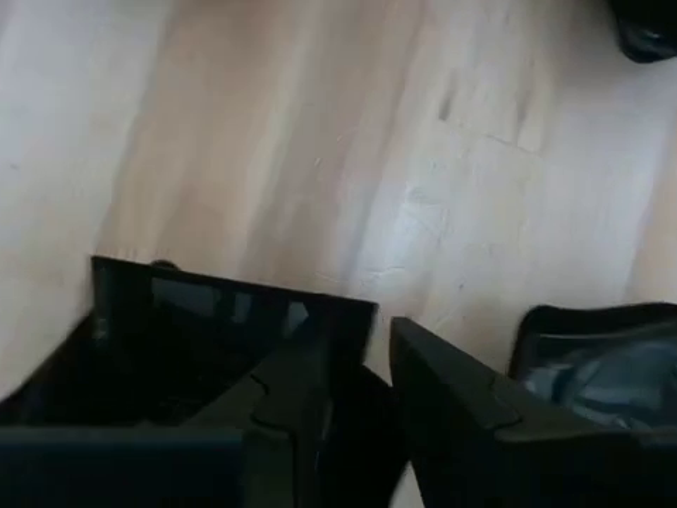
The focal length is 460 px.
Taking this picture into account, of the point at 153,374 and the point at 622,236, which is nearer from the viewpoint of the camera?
the point at 153,374

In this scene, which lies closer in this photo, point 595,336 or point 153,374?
point 153,374

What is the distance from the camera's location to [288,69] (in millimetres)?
146

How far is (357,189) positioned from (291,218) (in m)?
0.024

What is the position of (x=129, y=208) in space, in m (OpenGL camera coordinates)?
(-0.065, 0.014, -0.139)

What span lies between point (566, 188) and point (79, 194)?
16.1 cm

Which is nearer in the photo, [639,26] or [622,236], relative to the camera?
[639,26]

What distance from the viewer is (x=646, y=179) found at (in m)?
0.169

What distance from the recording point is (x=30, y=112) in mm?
133

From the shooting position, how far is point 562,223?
0.164 meters

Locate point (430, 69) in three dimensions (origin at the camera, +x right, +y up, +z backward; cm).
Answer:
(3.1, 6.1, -15.5)

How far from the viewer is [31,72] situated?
133 millimetres

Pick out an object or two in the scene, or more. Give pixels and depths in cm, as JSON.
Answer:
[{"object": "squarish plate", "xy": [217, 346], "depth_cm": 12.7}]

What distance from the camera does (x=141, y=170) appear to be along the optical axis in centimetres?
13.9

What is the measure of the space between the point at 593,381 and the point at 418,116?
9.9 cm

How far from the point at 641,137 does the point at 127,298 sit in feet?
0.592

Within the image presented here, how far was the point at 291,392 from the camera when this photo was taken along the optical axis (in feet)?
0.224

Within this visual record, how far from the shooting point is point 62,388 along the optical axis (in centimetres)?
12.1
